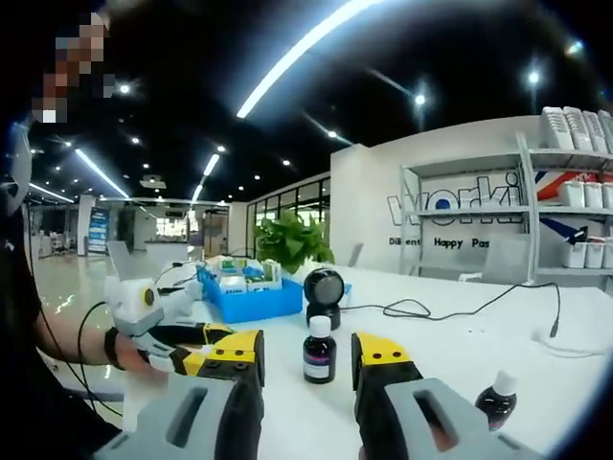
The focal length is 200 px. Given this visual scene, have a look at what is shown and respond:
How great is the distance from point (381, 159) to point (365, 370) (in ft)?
10.990

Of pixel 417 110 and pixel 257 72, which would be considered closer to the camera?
pixel 257 72

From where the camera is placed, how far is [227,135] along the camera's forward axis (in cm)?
309.0

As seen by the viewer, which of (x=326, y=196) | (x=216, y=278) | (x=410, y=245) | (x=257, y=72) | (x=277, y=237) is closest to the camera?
(x=216, y=278)

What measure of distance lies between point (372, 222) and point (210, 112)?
10.075 feet

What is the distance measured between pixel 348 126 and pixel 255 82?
1623 mm

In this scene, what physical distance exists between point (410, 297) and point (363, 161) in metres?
2.961

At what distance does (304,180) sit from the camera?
5.264 m

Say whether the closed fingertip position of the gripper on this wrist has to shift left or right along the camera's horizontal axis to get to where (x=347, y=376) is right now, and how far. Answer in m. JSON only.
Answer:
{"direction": "right", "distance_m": 0.038}

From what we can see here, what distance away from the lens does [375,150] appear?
305.6cm

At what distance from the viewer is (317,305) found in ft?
1.423

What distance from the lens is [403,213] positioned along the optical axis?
84.06 inches

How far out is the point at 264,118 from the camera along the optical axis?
2.693m

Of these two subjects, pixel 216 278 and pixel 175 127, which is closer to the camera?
pixel 216 278

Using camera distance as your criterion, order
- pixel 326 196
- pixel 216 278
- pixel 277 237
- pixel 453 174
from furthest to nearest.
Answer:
pixel 326 196 → pixel 453 174 → pixel 277 237 → pixel 216 278

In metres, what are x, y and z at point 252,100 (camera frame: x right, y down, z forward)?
(-0.749, -1.650, 1.960)

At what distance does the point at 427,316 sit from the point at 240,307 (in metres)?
0.476

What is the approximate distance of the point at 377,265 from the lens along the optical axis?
2.984m

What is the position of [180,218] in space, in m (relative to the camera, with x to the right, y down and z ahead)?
(-4.202, -0.594, 5.357)

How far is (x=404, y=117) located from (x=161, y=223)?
6683 mm

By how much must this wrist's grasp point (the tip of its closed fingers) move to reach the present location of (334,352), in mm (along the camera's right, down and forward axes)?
(16, 101, 116)

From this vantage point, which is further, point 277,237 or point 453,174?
point 453,174

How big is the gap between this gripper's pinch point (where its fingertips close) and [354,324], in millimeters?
368

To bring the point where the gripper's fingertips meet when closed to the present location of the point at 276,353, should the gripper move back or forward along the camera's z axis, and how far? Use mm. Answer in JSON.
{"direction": "forward", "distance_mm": 190}

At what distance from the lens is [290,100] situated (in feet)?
7.513

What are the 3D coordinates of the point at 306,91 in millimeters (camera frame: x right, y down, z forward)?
(-109, -1865, 2118)

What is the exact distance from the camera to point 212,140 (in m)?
3.157
